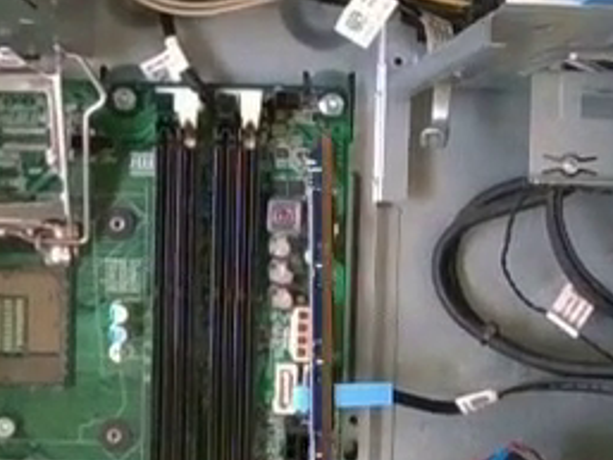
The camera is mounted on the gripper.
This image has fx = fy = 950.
Need depth of the open CPU socket at 5,334 from the camera.
A: 1467 millimetres B: 888 millimetres C: 537 millimetres D: 325 millimetres

D: 325 millimetres

Tell me the distance from the viewpoint to the point at 273,289.
A: 326 millimetres B: 156 millimetres C: 681 millimetres

A: 326 millimetres

I need the actual distance from the open CPU socket at 5,334 to the point at 442,182, not the on-screen one.
A: 315 millimetres B: 1142 millimetres C: 600 millimetres D: 166 millimetres

D: 166 millimetres

In this picture, how far from the camera is the point at 442,182?
A: 219 millimetres B: 554 millimetres C: 349 millimetres D: 879 millimetres

C: 349 millimetres

For this image, is the point at 554,442 less than 200 millimetres away from the camera?
A: No B: Yes

A: No

Quick one: depth of the point at 108,201?
A: 196 millimetres B: 326 millimetres

B: 326 millimetres

Camera-to-point at 239,384 range?
A: 706 millimetres B: 3298 millimetres C: 1526 millimetres D: 327 millimetres

D: 327 millimetres

